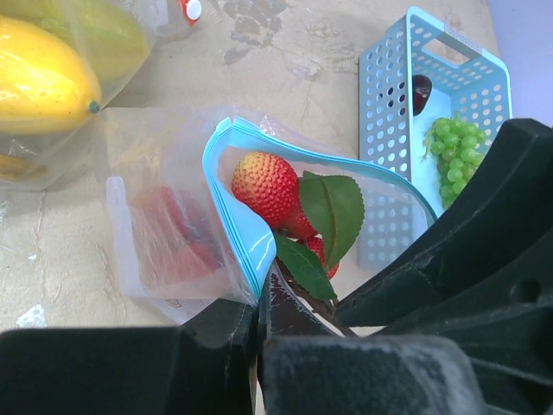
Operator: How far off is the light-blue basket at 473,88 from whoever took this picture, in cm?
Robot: 48.5
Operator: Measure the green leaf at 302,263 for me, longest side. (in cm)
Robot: 4.4
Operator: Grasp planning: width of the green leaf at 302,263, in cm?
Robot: 1.7
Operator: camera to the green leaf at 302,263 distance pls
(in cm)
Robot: 17.3
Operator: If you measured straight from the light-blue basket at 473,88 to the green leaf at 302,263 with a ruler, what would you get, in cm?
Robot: 46.0
